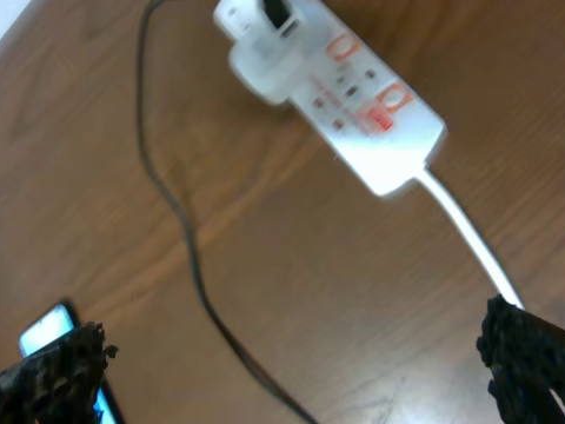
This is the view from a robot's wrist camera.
Compared with the fingertips, the phone sits off to the side by 21.4 centimeters left.
The along-axis distance from the fingertips to the phone works out to 21.8 centimeters.
